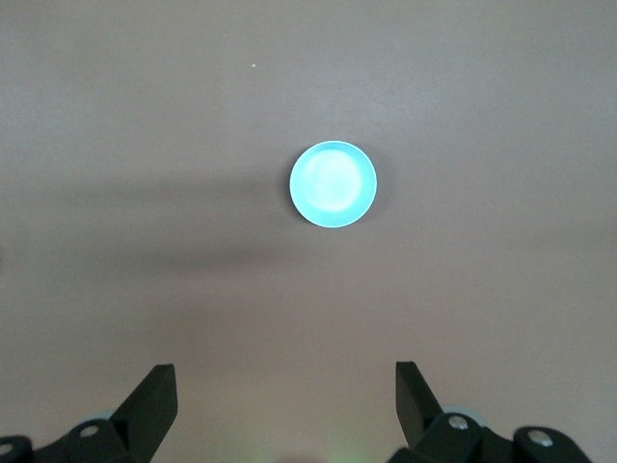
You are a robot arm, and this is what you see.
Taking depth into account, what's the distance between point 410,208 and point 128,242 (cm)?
43.7 cm

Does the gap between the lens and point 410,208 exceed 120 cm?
No

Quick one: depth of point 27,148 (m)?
0.534 m

